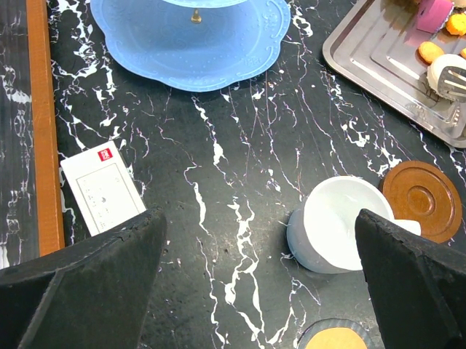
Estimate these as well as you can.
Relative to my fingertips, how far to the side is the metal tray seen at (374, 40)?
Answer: 17.4 centimetres to the right
